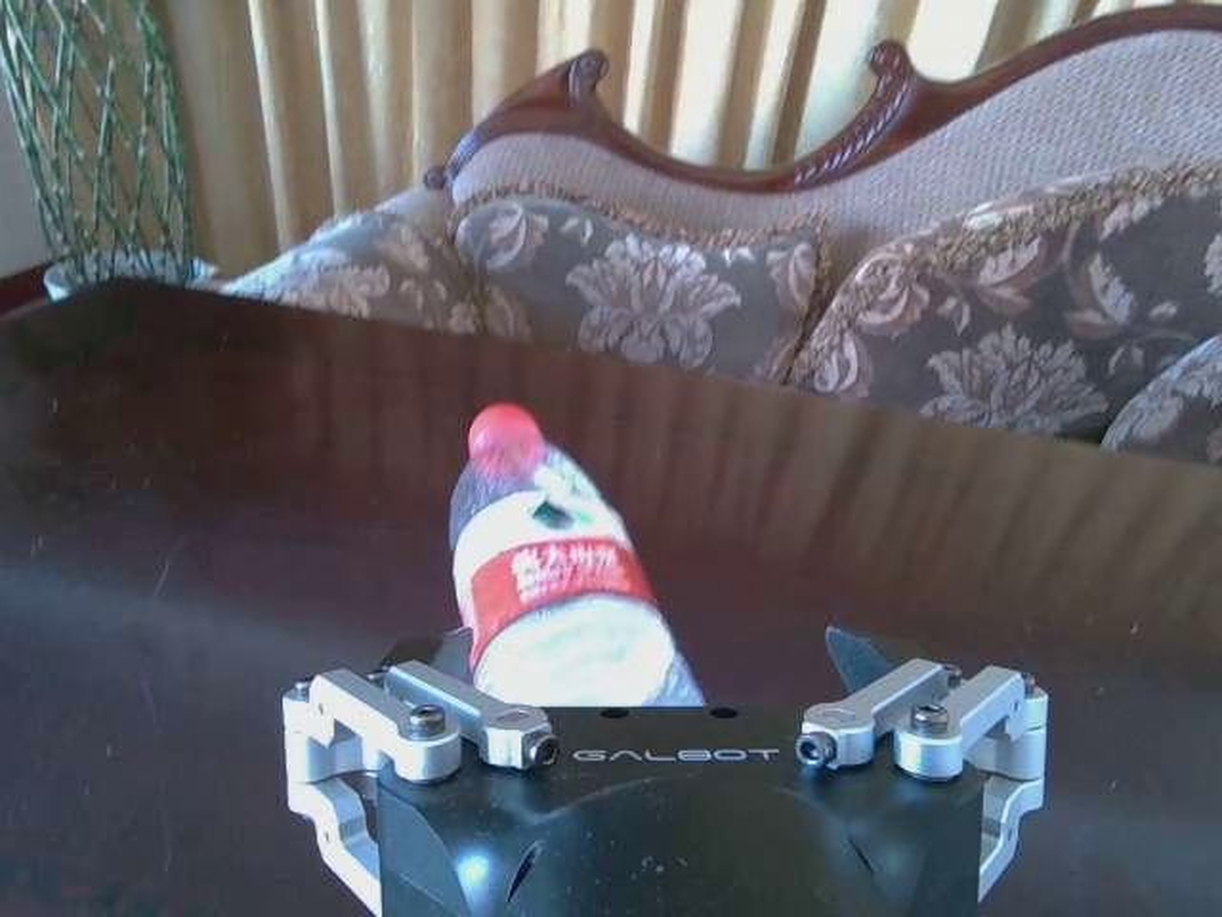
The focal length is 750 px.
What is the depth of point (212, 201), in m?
2.32
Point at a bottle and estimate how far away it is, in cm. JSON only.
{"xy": [558, 606], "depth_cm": 22.5}
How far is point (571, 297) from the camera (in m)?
1.38
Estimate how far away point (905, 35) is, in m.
1.78
